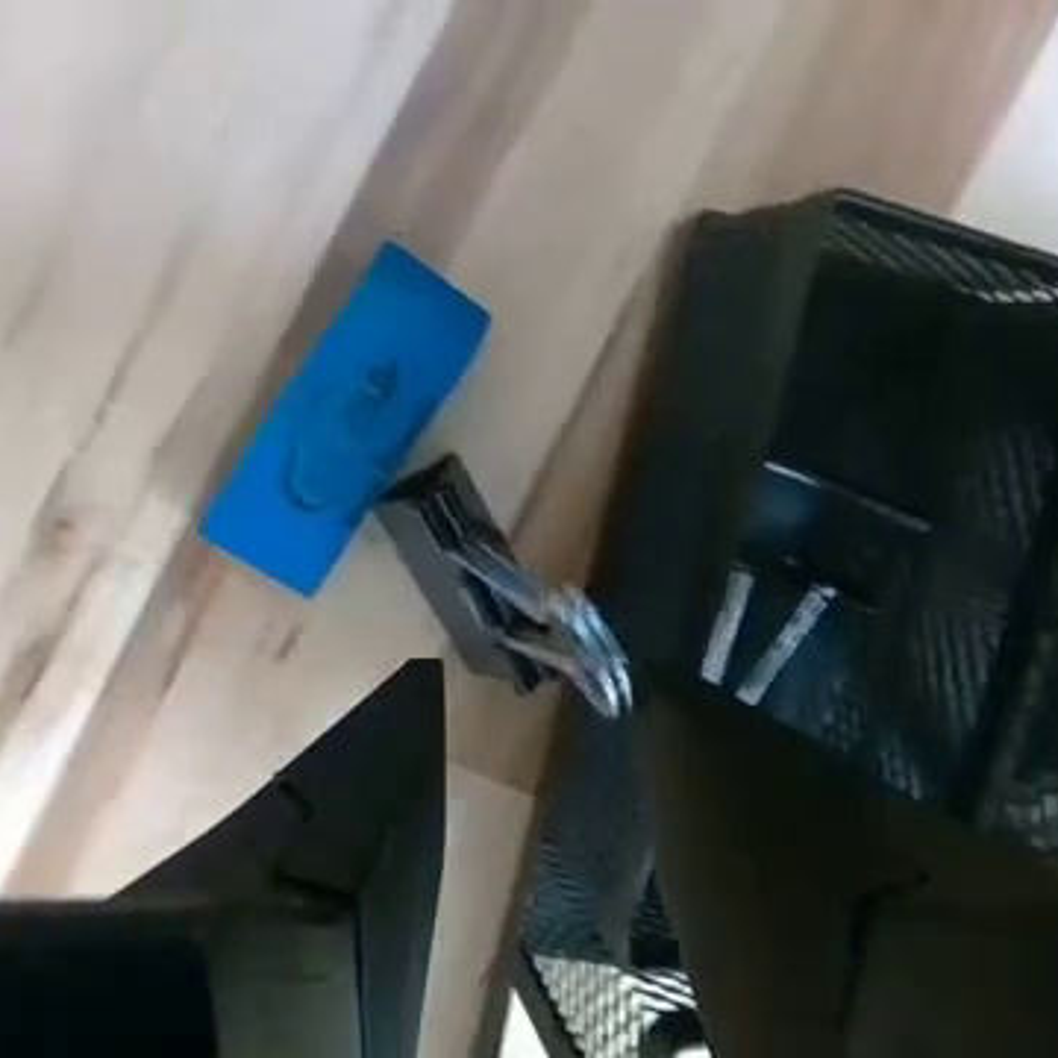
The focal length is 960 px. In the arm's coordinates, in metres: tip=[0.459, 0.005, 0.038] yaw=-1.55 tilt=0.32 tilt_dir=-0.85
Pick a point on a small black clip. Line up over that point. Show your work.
Small black clip: at (498, 589)
Where the gripper would land: (475, 626)
Error right in the image ≈ 0.003 m
Error up in the image ≈ 0.006 m
Image right, in the arm's axes = (cos(yaw), sin(yaw)) = (cos(-1.55), sin(-1.55)) = (0.021, -1.000)
Image up, in the arm's axes = (-sin(yaw), cos(yaw)) = (1.000, 0.021)
Move = error right × image right + error up × image up = 0.003 × (0.021, -1.000) + 0.006 × (1.000, 0.021) = (0.006, -0.003) m
New position = tip + move = (0.459, 0.005) + (0.006, -0.003) = (0.465, 0.002) m
Length of the move = √(0.006² + (-0.003)²) = 0.007 m
Lined up already (within 0.02 m)? 0.007 < 0.02, so yes
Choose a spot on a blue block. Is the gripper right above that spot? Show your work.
Blue block: at (348, 418)
Where the gripper would land: (475, 626)
Error right in the image ≈ -0.017 m
Error up in the image ≈ 0.030 m
Image right, in the arm's axes = (cos(yaw), sin(yaw)) = (cos(-1.55), sin(-1.55)) = (0.021, -1.000)
Image up, in the arm's axes = (-sin(yaw), cos(yaw)) = (1.000, 0.021)
Move = error right × image right + error up × image up = -0.017 × (0.021, -1.000) + 0.030 × (1.000, 0.021) = (0.030, 0.018) m
New position = tip + move = (0.459, 0.005) + (0.030, 0.018) = (0.489, 0.023) m
Length of the move = √(0.030² + 0.018²) = 0.035 m
Lined up (within 0.02 m)? 0.035 ≥ 0.02, so no
